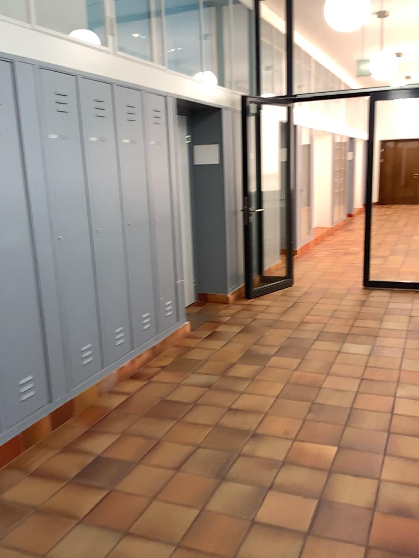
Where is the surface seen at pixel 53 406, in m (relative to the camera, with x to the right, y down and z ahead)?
(-0.99, 0.81, 3.39)

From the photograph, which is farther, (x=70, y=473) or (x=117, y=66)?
(x=117, y=66)

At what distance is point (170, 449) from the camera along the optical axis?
305 centimetres

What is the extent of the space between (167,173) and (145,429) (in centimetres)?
235

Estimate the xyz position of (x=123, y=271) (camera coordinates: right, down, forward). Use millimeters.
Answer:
(-662, -57, 4099)

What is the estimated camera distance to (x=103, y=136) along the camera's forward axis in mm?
3768

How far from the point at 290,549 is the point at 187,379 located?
1940 mm

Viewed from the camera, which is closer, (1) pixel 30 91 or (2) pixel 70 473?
(2) pixel 70 473

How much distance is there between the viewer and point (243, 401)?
11.9 feet

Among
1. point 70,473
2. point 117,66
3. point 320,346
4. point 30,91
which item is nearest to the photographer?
point 70,473

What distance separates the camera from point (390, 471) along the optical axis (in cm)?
276

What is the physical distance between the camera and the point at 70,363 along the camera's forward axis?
3.53 m

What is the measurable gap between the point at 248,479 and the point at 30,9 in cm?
326

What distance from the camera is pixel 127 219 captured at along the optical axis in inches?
163

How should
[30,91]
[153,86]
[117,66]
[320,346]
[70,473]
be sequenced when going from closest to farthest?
[70,473], [30,91], [117,66], [153,86], [320,346]

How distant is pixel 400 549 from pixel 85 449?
1.77 m

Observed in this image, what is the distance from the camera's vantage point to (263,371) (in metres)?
4.15

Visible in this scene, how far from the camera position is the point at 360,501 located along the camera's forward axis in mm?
2517

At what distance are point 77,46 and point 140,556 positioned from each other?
9.71 feet

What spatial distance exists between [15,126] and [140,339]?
203 cm

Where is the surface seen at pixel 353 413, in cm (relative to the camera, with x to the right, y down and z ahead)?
(92, 87, 340)

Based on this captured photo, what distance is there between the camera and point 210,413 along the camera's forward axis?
3.46m

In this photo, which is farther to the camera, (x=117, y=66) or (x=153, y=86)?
(x=153, y=86)
